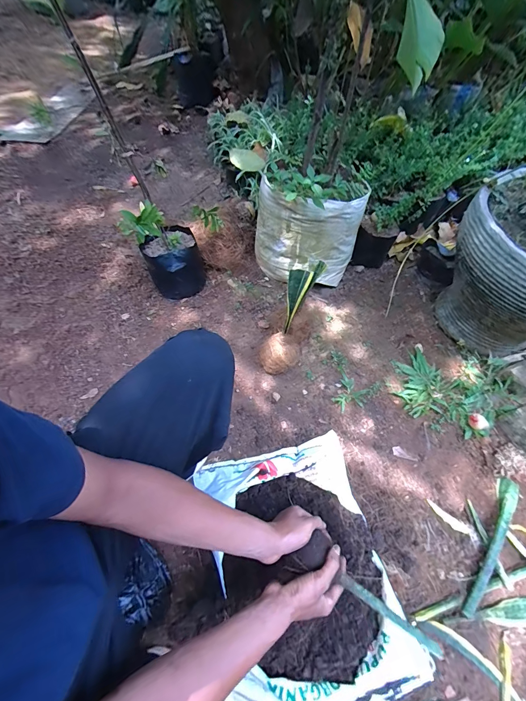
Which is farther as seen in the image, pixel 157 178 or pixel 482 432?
pixel 157 178

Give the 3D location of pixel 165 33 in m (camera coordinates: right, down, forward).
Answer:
(-0.554, -1.808, 1.768)

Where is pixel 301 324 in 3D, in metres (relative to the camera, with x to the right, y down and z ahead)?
(0.100, -0.067, 0.811)

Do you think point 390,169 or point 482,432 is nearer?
point 482,432

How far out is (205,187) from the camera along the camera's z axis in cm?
122.5

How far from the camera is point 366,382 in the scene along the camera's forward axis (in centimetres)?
85.2

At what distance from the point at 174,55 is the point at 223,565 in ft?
6.50

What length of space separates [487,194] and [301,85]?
3.716 ft

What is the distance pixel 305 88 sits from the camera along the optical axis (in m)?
1.38

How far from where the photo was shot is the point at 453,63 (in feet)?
4.71

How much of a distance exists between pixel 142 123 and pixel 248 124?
53.7cm

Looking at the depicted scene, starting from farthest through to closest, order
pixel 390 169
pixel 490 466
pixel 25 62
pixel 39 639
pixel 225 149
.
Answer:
pixel 25 62
pixel 225 149
pixel 390 169
pixel 490 466
pixel 39 639

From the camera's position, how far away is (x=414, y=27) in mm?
897

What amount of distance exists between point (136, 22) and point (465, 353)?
7.614 ft

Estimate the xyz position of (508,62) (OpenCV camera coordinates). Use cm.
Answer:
(119.1, -139.9, 150.3)

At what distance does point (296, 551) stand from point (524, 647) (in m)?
0.51

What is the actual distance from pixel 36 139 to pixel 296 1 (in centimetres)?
152.7

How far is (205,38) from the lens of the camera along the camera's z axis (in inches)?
66.70

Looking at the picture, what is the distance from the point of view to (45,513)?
27.2cm

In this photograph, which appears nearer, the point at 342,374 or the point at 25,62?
the point at 342,374

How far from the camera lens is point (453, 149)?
1087 millimetres

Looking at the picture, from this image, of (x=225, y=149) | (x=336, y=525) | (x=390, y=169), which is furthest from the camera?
(x=225, y=149)

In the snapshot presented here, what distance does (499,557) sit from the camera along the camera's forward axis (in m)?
0.65
